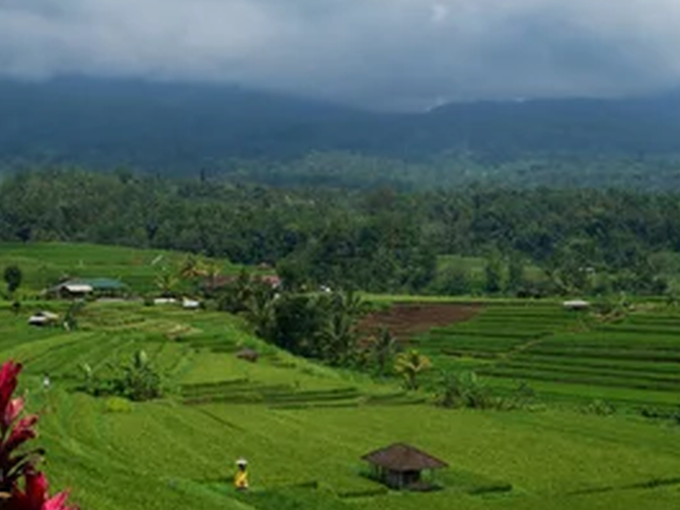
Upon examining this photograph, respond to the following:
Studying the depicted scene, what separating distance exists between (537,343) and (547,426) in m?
28.1

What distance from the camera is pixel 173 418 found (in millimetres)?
37489

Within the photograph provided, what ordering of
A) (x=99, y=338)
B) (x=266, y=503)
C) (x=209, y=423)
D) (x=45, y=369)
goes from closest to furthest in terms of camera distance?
(x=266, y=503)
(x=209, y=423)
(x=45, y=369)
(x=99, y=338)

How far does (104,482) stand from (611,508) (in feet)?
49.3

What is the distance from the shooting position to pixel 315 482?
95.8ft

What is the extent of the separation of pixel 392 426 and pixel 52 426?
15.1m

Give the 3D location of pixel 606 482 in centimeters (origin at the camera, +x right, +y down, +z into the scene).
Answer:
(847, 727, 3421)

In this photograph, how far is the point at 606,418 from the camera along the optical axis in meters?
49.1

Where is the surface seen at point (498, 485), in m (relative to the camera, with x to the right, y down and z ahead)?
(4.84, 7.06, 32.80)

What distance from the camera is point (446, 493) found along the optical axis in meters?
30.1

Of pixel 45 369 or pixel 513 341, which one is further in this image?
pixel 513 341

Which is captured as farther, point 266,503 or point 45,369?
point 45,369

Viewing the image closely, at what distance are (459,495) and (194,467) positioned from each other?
7.39 m

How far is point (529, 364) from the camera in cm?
6708

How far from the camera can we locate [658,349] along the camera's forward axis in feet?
221

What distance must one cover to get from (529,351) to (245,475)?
45542 millimetres

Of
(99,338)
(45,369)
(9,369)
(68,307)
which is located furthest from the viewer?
(68,307)

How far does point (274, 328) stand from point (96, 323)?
1313cm

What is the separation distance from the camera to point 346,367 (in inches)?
2687

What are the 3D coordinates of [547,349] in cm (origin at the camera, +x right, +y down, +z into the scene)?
(1360, 621, 7083)

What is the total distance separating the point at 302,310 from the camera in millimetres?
73499

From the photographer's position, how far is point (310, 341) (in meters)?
71.8

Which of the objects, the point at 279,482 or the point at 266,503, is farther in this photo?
the point at 279,482
